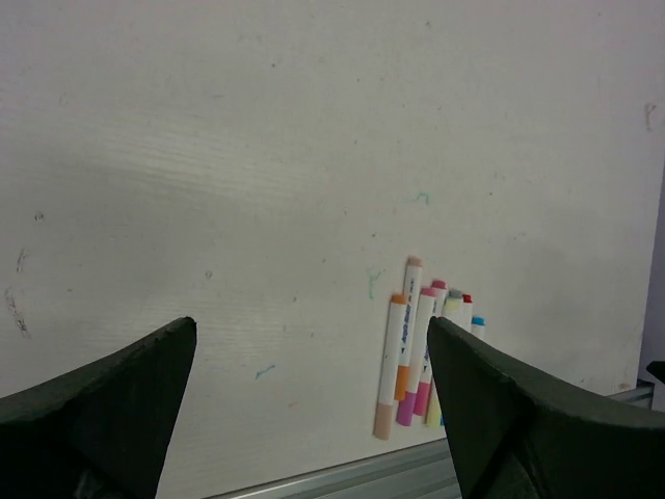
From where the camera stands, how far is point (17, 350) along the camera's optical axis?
0.666 feet

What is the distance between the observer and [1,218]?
0.641 feet

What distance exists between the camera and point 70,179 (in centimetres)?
21.0

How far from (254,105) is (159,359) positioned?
196 millimetres

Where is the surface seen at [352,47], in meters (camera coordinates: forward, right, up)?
(0.302, 0.010, 0.154)

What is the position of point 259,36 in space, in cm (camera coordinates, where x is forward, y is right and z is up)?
(26.0, -5.2, 14.0)

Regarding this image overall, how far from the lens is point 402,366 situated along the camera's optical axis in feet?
1.14

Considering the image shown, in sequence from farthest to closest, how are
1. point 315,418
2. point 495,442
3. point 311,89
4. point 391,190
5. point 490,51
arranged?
point 490,51 > point 391,190 > point 315,418 > point 311,89 > point 495,442

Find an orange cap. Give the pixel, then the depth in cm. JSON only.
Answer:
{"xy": [402, 382], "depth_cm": 34.7}

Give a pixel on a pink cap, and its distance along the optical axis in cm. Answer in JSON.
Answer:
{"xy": [405, 409], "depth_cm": 35.4}

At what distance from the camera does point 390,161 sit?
13.05 inches

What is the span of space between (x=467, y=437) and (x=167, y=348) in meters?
0.09

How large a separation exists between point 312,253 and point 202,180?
0.09m

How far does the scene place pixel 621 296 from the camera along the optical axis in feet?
2.03

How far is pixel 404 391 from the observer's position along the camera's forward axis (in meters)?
0.35

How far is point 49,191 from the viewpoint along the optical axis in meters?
0.20

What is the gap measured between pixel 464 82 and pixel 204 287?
0.974ft

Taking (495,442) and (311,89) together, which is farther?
(311,89)

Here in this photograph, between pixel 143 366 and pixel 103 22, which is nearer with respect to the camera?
pixel 143 366
